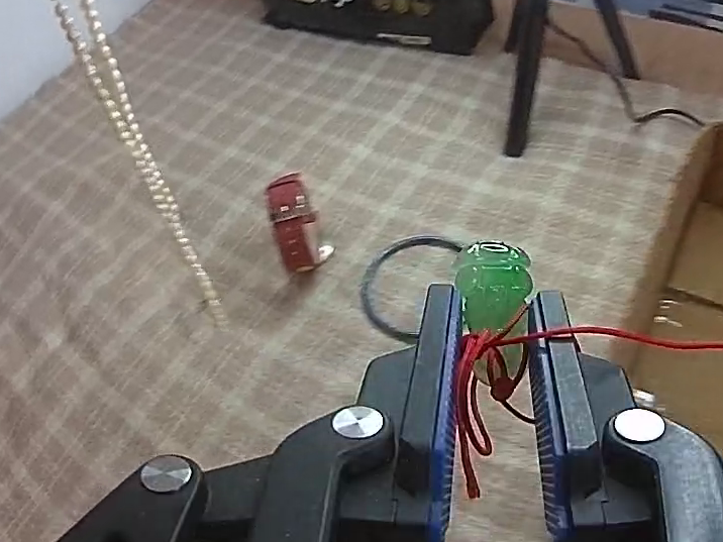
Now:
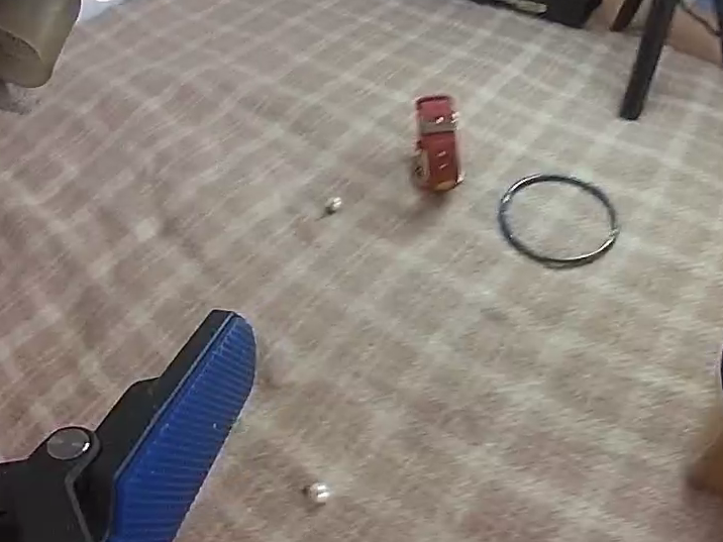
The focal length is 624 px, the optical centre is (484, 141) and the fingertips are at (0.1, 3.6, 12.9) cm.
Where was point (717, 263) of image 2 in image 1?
[593, 319]
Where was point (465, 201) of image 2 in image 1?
[330, 279]
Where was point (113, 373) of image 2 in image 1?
[39, 478]
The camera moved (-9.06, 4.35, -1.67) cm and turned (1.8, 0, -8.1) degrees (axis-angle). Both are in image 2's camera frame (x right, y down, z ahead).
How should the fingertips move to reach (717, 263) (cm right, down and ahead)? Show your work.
In image 1: (593, 319)
Lens distortion: too large to triangulate
Depth by eye ≈ 33.6 cm
Right of the camera ≈ 13.4 cm
Down from the camera ≈ 7.0 cm
From the fingertips = (right, down, depth) − fingertips = (13.4, 7.0, 33.6) − (0.1, 3.6, 12.9) = (13.3, 3.4, 20.7) cm
Between the fingers? no
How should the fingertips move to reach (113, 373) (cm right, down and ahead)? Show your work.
In image 1: (39, 478)
Lens distortion: too large to triangulate
Depth by eye ≈ 25.3 cm
Right of the camera ≈ -18.4 cm
Down from the camera ≈ 11.5 cm
From the fingertips = (right, down, depth) − fingertips = (-18.4, 11.5, 25.3) − (0.1, 3.6, 12.9) = (-18.5, 7.9, 12.4) cm
Between the fingers? no
